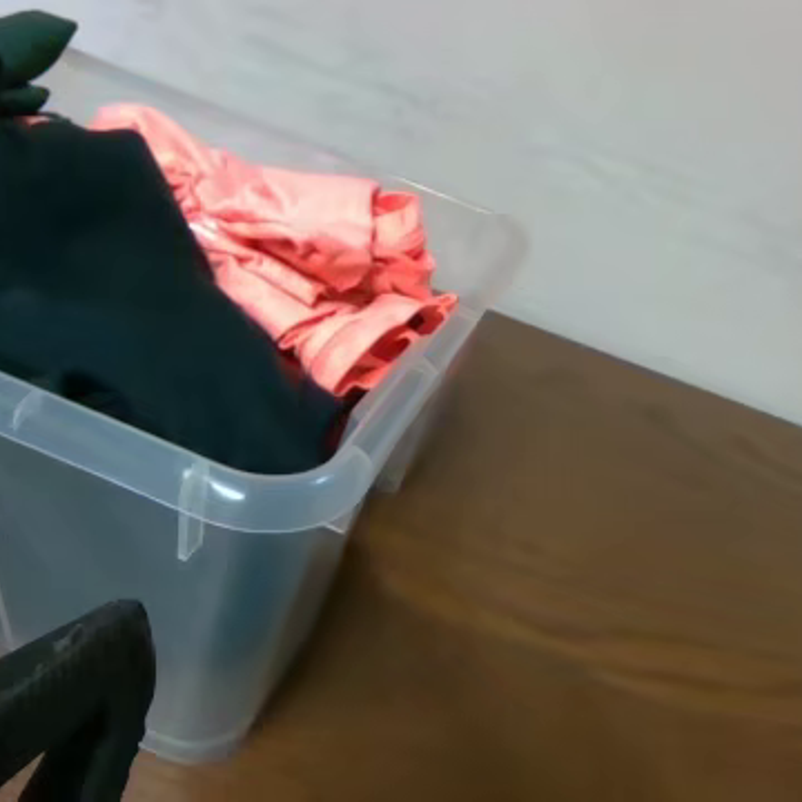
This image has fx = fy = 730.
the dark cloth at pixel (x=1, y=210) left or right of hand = left
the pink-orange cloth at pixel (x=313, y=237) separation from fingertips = 26.9 centimeters
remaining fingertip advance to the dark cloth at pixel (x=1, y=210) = 17.7 centimeters
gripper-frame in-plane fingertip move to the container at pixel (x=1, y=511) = left 13.6 centimeters, down 3.7 centimeters
